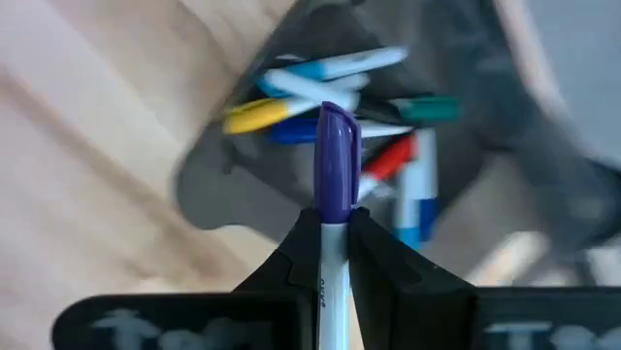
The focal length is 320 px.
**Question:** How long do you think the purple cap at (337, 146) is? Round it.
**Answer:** About 4 centimetres.

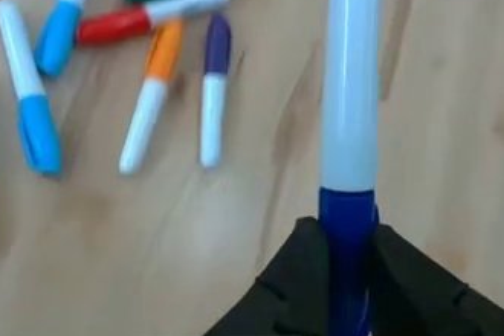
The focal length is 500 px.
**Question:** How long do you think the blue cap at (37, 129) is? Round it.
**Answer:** About 4 centimetres.

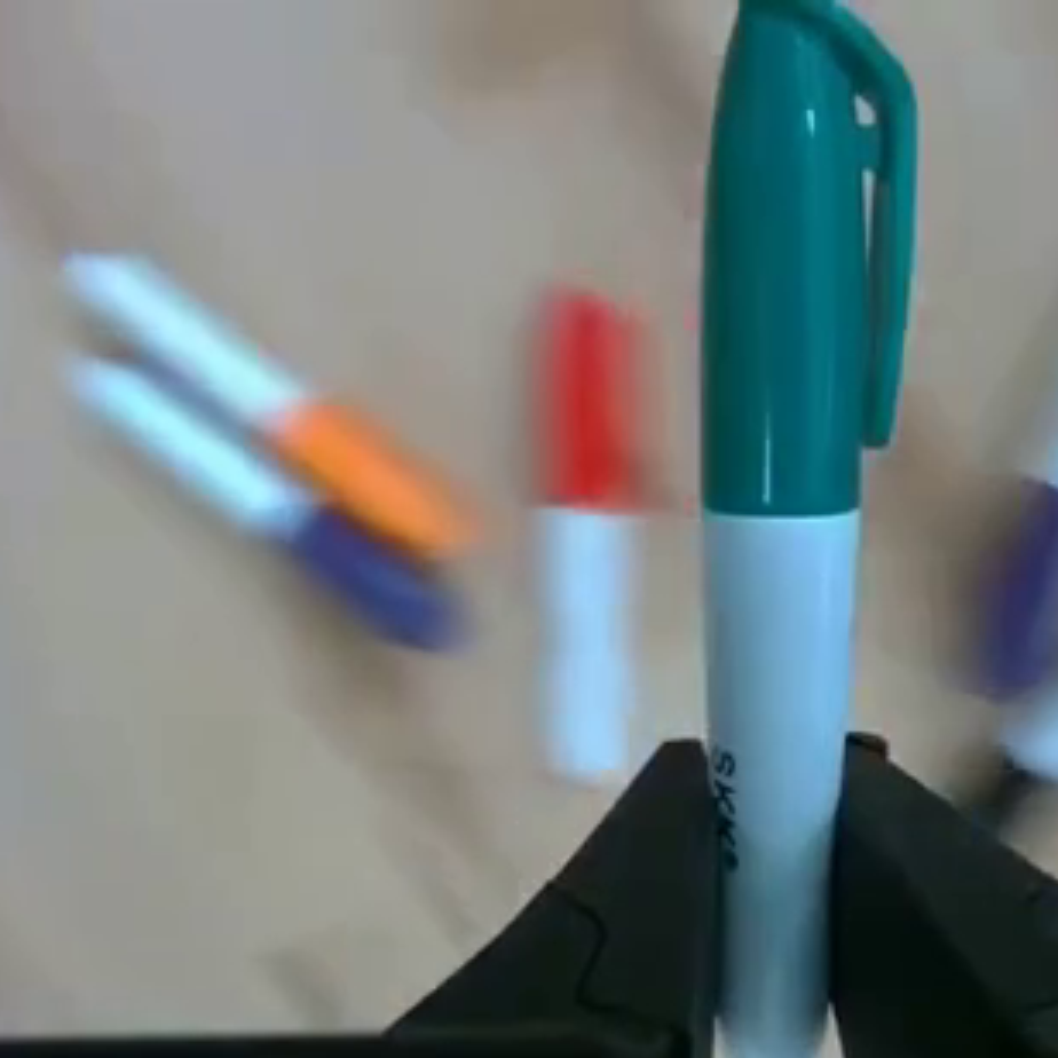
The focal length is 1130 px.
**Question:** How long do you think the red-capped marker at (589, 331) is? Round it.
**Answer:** About 9 centimetres.

